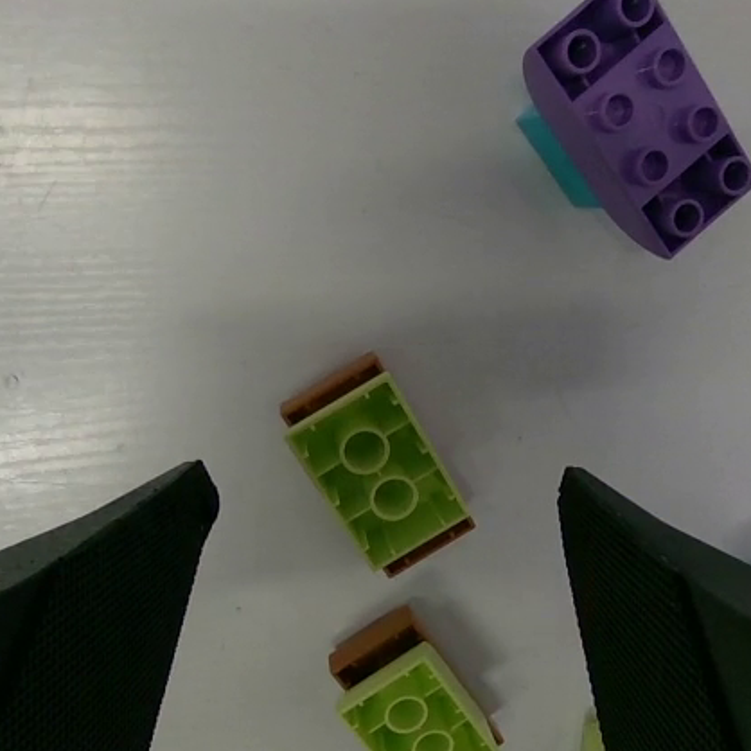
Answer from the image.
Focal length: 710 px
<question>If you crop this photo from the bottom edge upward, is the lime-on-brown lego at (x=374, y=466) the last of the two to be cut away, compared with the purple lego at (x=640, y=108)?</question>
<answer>no</answer>
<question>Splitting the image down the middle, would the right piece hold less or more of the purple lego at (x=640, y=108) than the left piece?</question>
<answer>more</answer>
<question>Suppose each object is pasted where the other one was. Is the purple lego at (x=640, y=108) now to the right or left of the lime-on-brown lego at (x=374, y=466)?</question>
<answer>left</answer>
